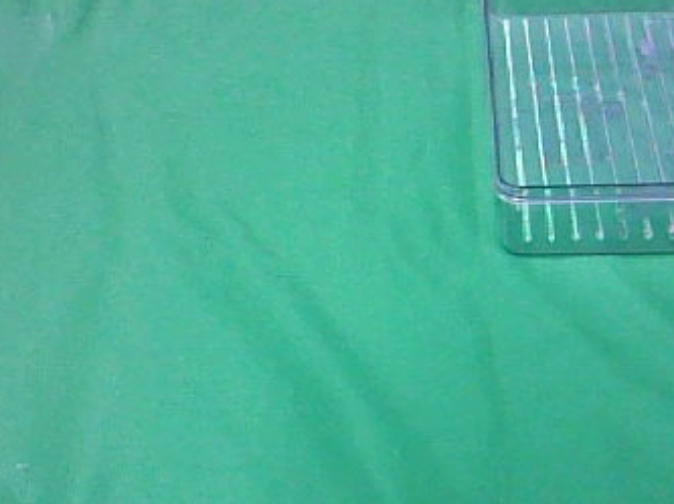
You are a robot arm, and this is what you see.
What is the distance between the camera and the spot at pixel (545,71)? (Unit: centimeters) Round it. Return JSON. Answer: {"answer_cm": 53}
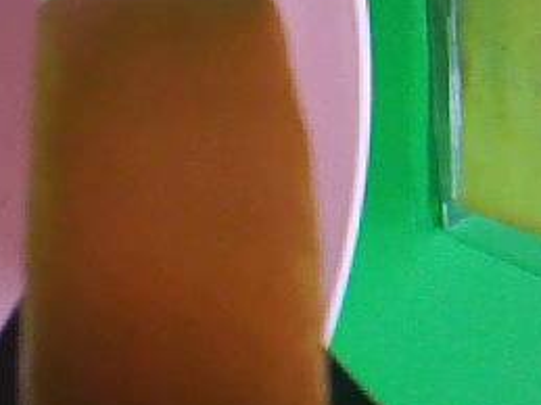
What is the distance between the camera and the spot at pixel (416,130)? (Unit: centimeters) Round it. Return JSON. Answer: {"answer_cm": 29}
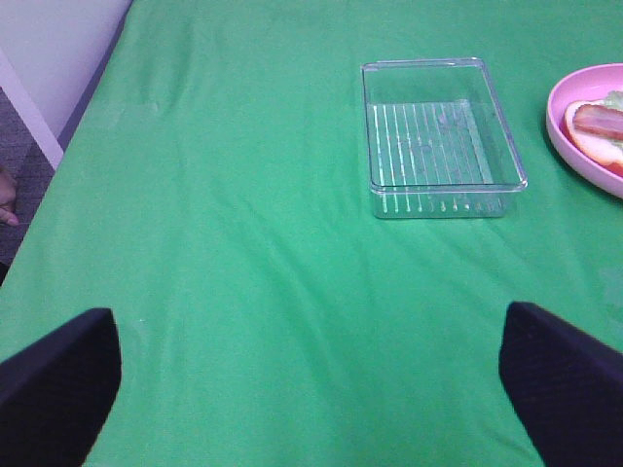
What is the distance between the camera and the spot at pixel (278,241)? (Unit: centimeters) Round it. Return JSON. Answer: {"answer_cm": 44}
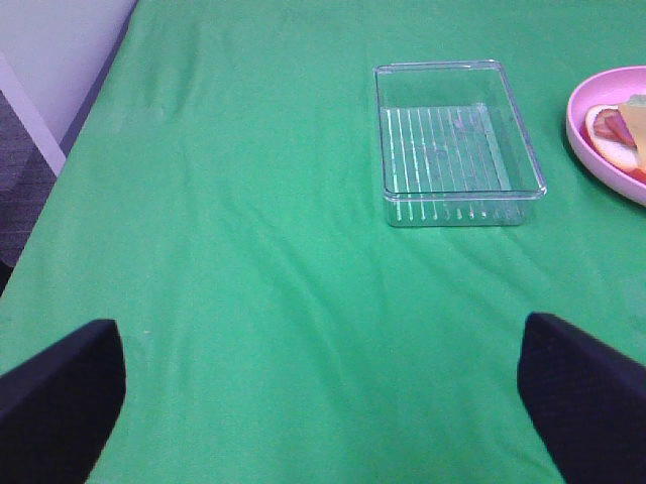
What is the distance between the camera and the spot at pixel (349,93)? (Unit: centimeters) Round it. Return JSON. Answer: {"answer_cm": 59}
